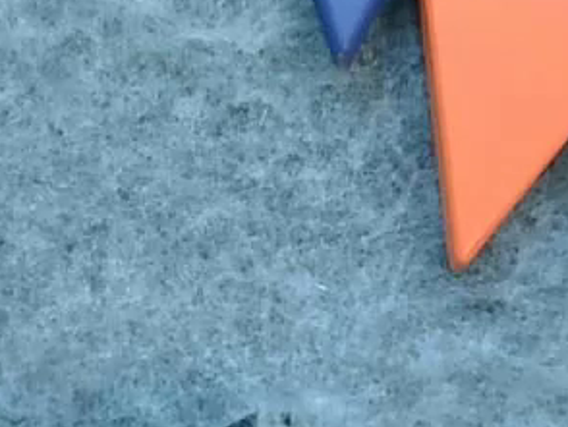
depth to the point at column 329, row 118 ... 13.5cm
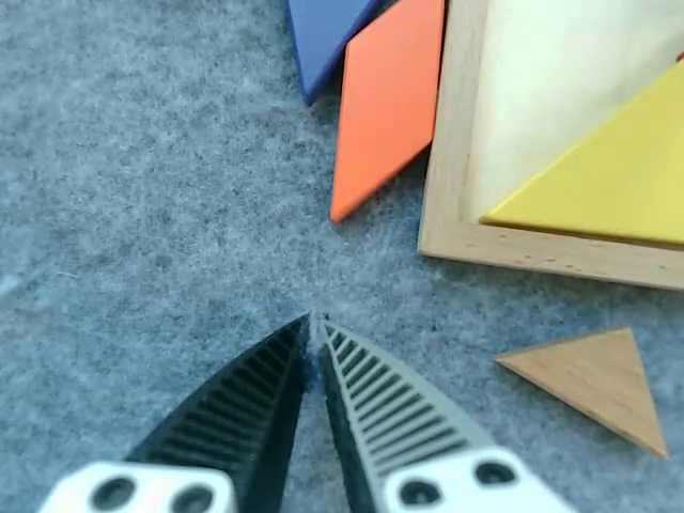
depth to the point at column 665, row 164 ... 11.8cm
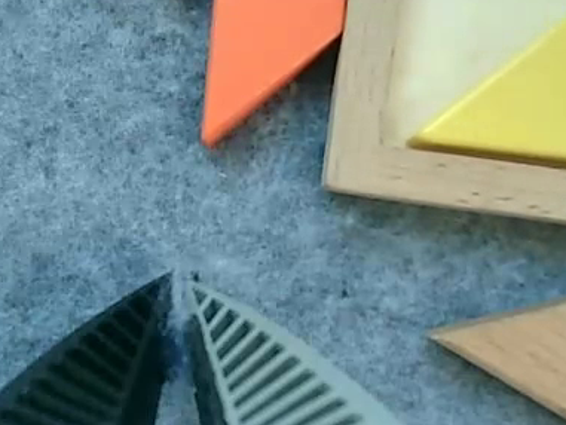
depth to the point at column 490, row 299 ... 13.2cm
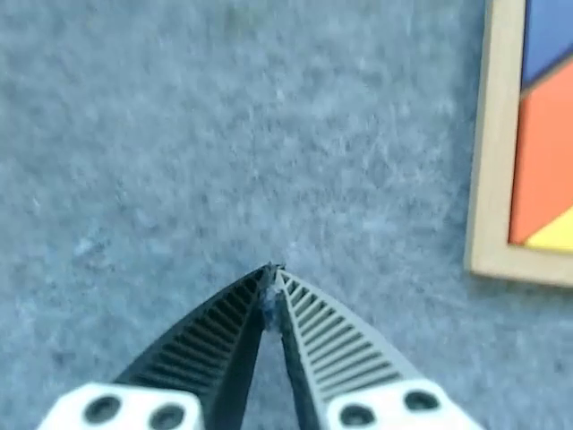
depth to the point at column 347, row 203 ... 13.4cm
